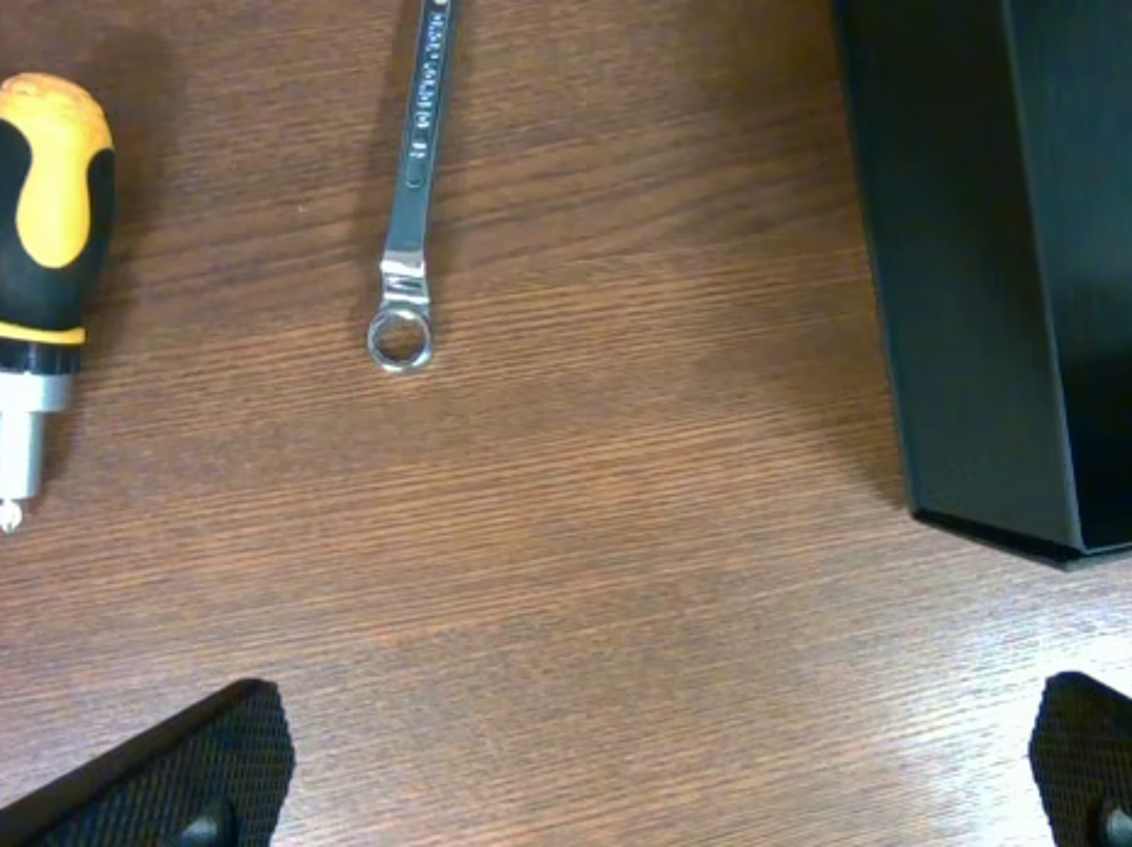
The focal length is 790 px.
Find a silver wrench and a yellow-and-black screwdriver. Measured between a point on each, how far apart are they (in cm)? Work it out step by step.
Silver wrench: pixel (407, 295), depth ≈ 22.3 cm
Yellow-and-black screwdriver: pixel (40, 169), depth ≈ 19.3 cm
Offset across the image ≈ 8.6 cm
Depth offset = 22.3 - 19.3 = 3.0 cm
Straight-line distance = √(offset across the image² + depth offset²) = √(8.6² + 3.0²) = 9.1 cm
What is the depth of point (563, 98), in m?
0.23
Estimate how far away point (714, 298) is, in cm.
24.0
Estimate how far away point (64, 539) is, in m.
0.22
